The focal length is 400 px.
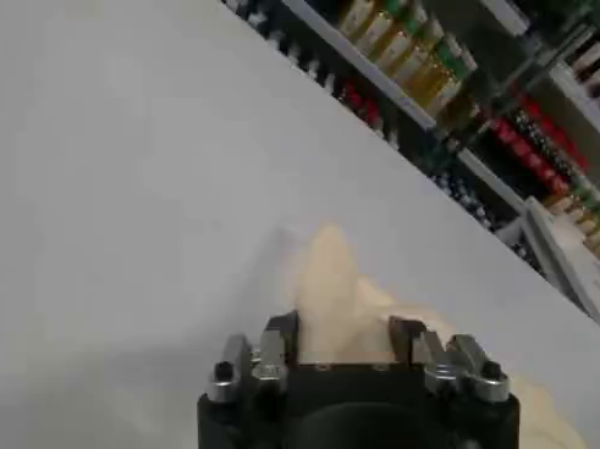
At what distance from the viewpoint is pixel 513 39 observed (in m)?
1.104

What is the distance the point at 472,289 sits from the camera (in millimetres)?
381

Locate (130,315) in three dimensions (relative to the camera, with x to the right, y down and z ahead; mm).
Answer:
(-69, 37, 167)

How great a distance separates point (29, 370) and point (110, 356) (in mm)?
25

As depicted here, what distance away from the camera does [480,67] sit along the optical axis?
1174 mm

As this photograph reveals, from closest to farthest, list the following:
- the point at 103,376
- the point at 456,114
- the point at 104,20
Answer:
the point at 103,376, the point at 104,20, the point at 456,114

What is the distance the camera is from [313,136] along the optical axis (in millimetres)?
370

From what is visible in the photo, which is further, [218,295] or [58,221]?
[218,295]

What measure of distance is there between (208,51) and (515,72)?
3.474 feet

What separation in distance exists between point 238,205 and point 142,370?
11.6 centimetres

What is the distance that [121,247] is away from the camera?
7.17 inches

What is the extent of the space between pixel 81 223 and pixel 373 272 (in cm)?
19.1

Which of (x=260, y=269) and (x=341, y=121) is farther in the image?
(x=341, y=121)

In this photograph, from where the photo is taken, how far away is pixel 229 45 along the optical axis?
37.7 cm

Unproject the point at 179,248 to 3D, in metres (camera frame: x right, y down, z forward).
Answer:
(-0.059, 0.012, 0.201)

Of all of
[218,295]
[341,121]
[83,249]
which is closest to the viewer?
[83,249]

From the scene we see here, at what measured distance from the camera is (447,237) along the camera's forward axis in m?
0.422

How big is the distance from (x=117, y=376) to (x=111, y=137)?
12.7cm

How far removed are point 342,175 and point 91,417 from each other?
0.877ft

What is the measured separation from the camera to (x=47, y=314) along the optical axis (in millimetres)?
150

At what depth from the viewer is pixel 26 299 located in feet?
0.488

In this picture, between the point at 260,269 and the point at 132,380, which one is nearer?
the point at 132,380

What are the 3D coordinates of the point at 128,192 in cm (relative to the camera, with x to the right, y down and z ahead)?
(-8.4, -1.6, 20.3)
